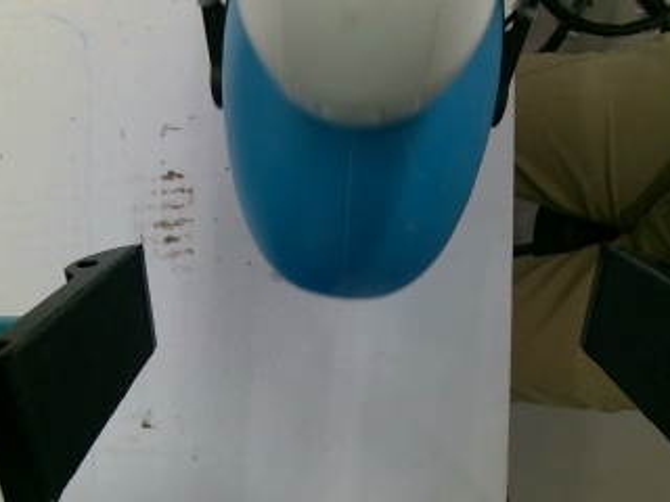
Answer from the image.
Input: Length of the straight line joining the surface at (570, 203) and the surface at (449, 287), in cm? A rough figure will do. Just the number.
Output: 25
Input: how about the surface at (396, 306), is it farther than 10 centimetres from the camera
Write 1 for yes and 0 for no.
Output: 1
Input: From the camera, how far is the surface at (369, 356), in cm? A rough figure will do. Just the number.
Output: 32
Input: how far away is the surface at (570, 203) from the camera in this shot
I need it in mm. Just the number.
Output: 484
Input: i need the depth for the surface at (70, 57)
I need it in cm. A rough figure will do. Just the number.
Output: 32
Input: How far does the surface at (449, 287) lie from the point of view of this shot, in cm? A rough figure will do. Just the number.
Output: 32
